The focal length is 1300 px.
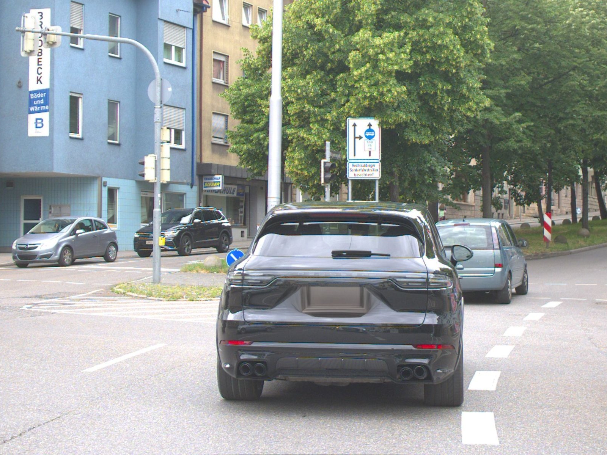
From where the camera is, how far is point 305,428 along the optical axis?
377 inches

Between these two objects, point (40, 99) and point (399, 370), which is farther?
point (40, 99)

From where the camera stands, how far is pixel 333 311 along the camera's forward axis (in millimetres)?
9460

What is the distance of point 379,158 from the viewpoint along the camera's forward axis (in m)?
34.1

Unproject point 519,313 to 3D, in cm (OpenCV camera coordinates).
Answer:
(373, 147, 2250)

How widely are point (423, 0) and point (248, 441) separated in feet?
88.0

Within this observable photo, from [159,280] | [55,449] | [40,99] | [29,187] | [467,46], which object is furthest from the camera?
[29,187]

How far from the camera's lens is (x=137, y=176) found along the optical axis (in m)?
50.1

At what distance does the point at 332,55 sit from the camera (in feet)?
117

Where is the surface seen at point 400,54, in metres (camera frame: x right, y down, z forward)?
(2.50, -4.39, 33.29)

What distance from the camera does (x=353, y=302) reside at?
9362 millimetres

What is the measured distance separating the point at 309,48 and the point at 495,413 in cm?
2592

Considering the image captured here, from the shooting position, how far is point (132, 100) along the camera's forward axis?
1957 inches

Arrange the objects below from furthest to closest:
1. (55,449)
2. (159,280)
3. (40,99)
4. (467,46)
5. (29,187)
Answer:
(29,187)
(40,99)
(467,46)
(159,280)
(55,449)

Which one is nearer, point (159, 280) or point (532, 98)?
point (159, 280)

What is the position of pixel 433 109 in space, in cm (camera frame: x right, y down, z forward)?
(351, -314, 3494)

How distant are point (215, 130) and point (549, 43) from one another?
18.1m

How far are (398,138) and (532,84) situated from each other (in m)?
6.22

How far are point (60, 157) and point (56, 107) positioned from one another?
70.5 inches

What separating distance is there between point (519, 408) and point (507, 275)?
12782mm

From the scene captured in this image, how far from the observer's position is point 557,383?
12.6 meters

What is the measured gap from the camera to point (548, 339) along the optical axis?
17459 millimetres

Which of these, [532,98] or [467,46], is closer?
[467,46]
